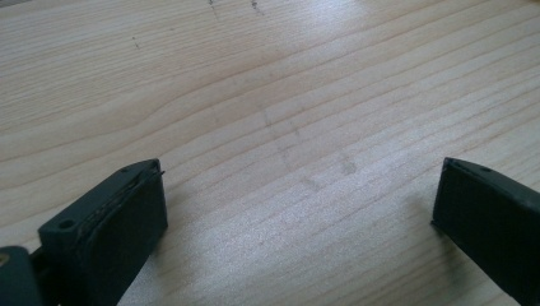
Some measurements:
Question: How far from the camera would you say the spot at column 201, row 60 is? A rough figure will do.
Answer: 5 inches.

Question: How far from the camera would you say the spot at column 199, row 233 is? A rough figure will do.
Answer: 4 inches.

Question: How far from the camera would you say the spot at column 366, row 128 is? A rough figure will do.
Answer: 4 inches.

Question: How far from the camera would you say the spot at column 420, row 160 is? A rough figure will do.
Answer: 4 inches.

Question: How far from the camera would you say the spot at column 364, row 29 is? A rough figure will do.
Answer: 5 inches.

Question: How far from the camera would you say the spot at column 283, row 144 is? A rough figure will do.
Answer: 4 inches.

